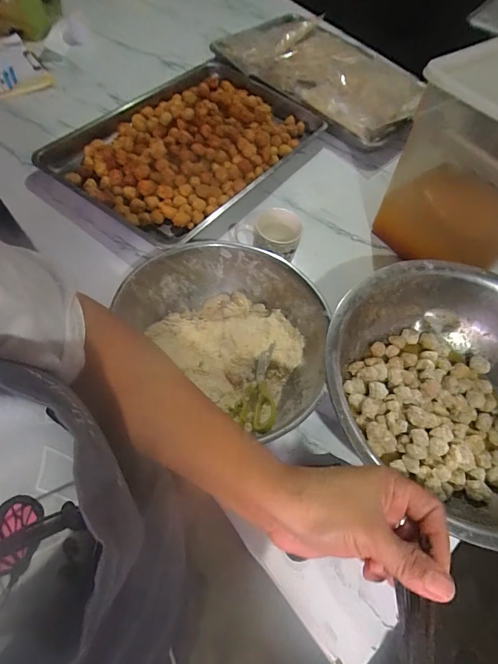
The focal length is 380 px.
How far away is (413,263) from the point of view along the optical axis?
2.100 feet

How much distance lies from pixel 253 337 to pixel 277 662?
86.4 cm

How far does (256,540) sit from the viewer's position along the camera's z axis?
1.652 ft

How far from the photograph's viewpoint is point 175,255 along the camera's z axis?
0.590 m

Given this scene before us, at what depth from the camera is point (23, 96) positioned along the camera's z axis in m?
0.943

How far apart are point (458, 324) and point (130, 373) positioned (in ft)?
2.047

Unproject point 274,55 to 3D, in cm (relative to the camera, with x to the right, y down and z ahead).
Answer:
(6.8, -74.8, 102.5)

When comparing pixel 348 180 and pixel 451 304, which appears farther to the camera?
pixel 348 180

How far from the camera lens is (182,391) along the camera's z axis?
283 millimetres

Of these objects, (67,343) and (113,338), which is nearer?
(67,343)

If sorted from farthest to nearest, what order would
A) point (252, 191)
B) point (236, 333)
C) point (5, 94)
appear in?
point (5, 94) > point (252, 191) > point (236, 333)

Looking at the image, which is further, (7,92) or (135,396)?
(7,92)

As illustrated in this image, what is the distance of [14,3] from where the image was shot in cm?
100.6

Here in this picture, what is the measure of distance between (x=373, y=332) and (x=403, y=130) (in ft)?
2.074

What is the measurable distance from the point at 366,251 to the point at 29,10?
1.097 metres

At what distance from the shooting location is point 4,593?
0.535 ft

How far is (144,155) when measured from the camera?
79.4 centimetres

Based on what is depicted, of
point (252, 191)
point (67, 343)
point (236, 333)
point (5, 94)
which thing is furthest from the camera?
point (5, 94)

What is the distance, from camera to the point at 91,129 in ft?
2.958

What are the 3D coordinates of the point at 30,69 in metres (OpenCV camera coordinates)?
(-0.584, -0.703, 1.013)

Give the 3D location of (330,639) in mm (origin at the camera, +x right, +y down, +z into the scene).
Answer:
(98, 371, 457)

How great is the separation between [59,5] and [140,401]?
139.4 cm

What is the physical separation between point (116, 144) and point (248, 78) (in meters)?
0.465
